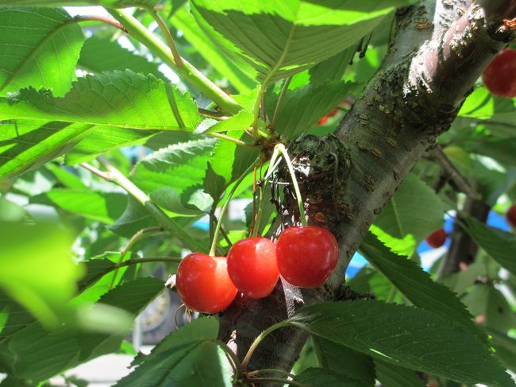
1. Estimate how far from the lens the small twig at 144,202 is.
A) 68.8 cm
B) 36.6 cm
B
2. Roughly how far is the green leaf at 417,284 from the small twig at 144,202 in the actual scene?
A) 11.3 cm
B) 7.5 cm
A
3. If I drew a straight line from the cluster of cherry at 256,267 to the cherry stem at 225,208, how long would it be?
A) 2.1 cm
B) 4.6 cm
B
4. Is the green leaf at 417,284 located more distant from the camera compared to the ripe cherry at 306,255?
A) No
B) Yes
B
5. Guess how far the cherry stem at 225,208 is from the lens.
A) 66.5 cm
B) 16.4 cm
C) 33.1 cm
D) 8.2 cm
C
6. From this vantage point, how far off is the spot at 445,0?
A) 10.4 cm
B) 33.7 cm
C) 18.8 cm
B
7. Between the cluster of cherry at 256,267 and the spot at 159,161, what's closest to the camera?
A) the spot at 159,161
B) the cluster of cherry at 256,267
B
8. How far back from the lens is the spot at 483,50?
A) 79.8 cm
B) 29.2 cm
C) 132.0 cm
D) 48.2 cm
B
